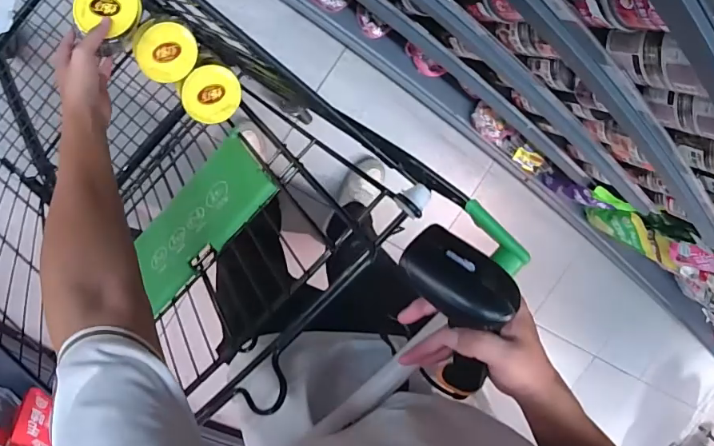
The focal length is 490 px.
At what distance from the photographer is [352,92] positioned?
4.277ft

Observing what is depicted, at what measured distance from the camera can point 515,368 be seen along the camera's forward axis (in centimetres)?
37.7

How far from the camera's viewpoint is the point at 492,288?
0.370m

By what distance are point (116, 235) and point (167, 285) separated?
0.236 meters

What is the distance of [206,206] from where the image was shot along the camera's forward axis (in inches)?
24.95

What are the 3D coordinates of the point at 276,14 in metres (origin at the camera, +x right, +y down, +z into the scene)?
(-0.211, -0.548, 1.204)

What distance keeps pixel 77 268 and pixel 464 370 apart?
0.349 m

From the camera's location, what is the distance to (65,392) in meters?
0.242

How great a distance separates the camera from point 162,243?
2.102 feet

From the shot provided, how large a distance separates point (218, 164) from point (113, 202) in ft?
0.903

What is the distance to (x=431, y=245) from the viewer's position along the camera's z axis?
0.391 m

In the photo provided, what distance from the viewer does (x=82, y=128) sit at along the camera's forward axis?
44.0 cm

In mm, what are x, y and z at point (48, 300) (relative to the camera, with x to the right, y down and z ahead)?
(-230, 66, 315)

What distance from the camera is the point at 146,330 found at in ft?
1.084

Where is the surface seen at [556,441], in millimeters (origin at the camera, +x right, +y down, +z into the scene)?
(184, 207, 398)
